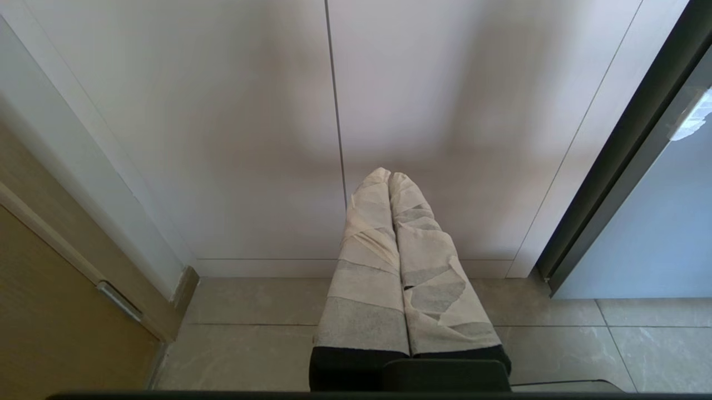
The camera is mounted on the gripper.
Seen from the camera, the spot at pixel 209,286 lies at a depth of one hundred seven centimetres.
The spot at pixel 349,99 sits sixty-three centimetres from the camera.
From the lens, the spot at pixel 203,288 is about one hundred six centimetres away.
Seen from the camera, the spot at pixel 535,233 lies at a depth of ninety-two centimetres.
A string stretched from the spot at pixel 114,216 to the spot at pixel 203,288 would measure forty centimetres.
